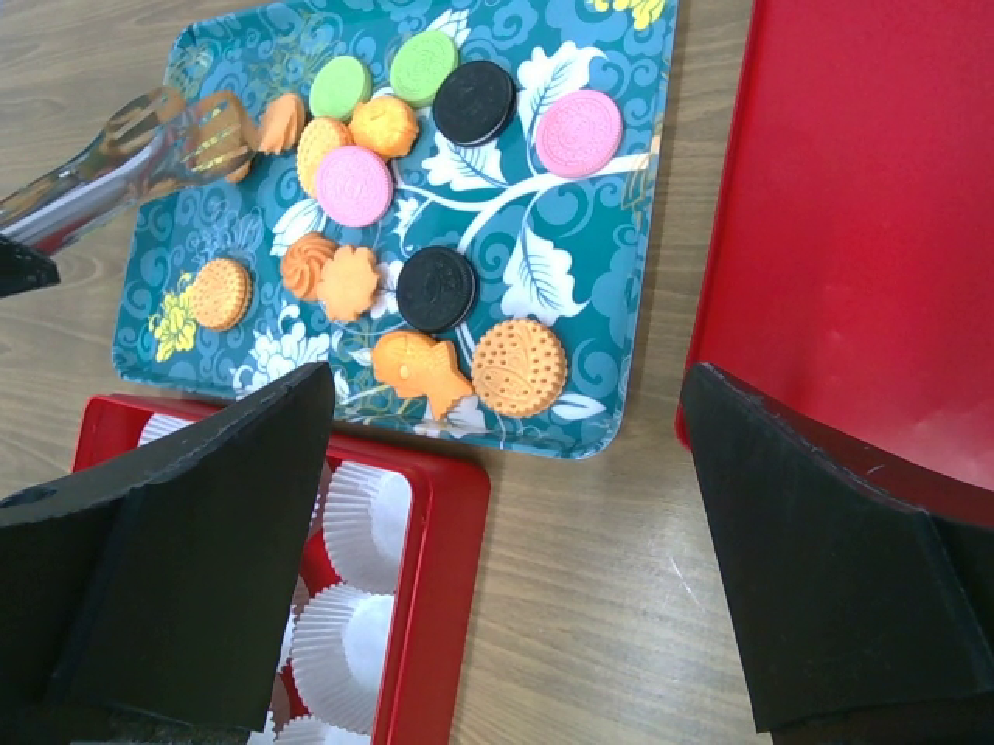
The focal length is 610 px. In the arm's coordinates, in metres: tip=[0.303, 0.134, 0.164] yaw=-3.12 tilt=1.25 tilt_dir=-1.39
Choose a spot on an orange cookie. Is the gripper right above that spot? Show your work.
Orange cookie: at (280, 120)
Going straight down, the gripper lands at: (642, 504)
Offset right in the image ≈ -0.193 m
Offset up in the image ≈ 0.241 m
Image right, in the arm's axes = (cos(yaw), sin(yaw)) = (cos(-3.12), sin(-3.12)) = (-1.000, -0.022)
Image up, in the arm's axes = (-sin(yaw), cos(yaw)) = (0.022, -1.000)
Move = offset right × image right + offset up × image up = -0.193 × (-1.000, -0.022) + 0.241 × (0.022, -1.000) = (0.198, -0.237) m
Target = tip + move = (0.303, 0.134) + (0.198, -0.237) = (0.501, -0.103) m
Distance to move = √(0.198² + (-0.237)²) = 0.309 m
Lined up (within 0.02 m)? 0.309 ≥ 0.02, so no
